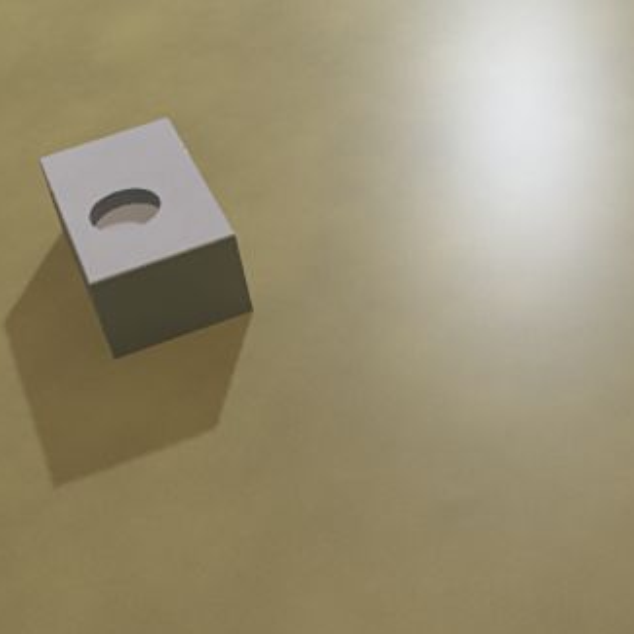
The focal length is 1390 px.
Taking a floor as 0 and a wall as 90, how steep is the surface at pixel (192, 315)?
90 degrees
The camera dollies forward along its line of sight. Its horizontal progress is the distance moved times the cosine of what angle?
39 degrees
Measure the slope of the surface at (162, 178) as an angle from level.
0 degrees
